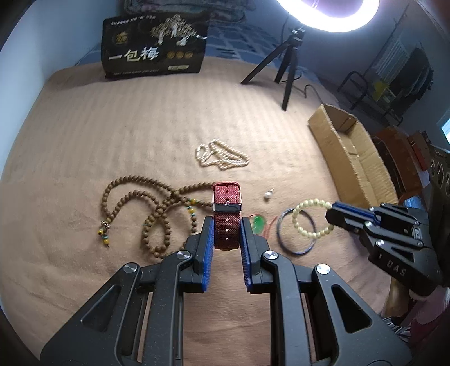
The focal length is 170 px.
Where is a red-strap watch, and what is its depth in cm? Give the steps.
Location: (227, 200)
Endpoints: (226, 181), (228, 249)
Apparent span = √((228 - 226)² + (249 - 181)²) = 68 px
Actual span ≈ 4.8 cm
Distance from the camera = focal length × actual span / apparent span = 170 × 4.8 / 68 = 12.0 cm
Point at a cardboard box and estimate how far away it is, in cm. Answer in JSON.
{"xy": [360, 155], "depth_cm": 35.5}
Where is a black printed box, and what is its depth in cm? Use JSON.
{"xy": [149, 43], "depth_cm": 25.7}
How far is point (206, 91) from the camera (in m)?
0.330
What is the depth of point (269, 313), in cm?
16.2
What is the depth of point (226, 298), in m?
0.164
